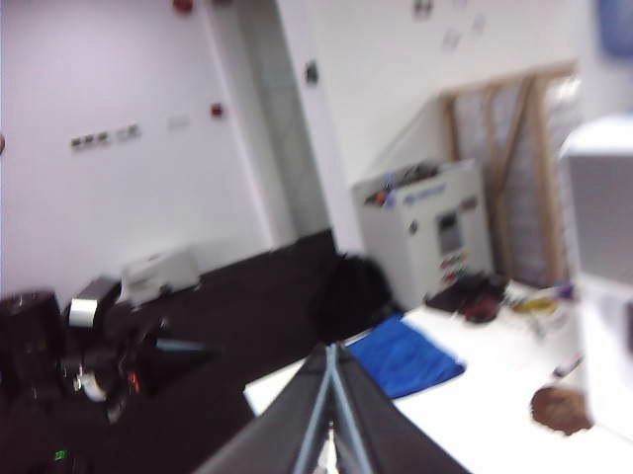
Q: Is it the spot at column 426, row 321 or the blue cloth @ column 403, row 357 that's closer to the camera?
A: the blue cloth @ column 403, row 357
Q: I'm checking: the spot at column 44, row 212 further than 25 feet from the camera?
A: no
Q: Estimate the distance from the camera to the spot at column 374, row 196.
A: about 7.9 feet
